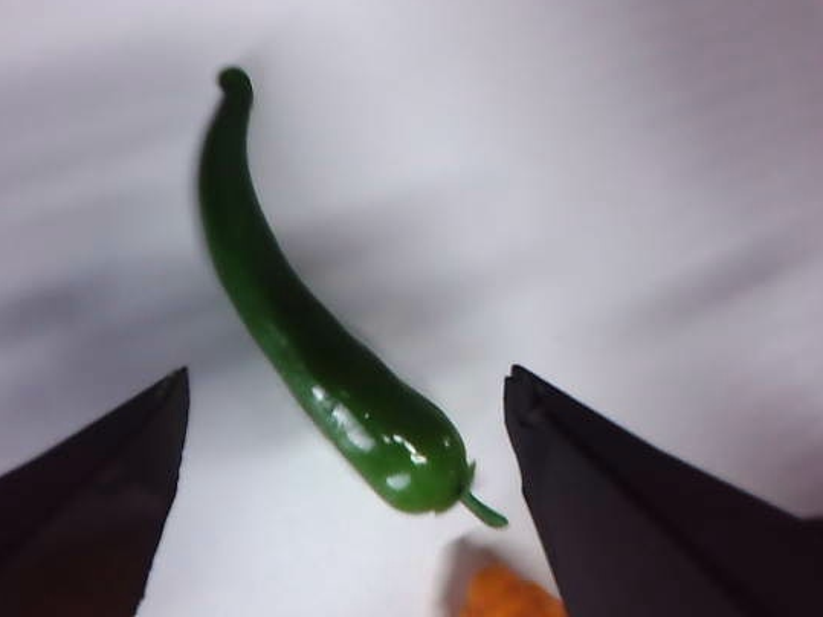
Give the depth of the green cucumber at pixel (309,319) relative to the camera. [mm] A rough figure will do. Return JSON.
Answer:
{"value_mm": 215}
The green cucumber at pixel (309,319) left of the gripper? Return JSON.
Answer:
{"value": true}
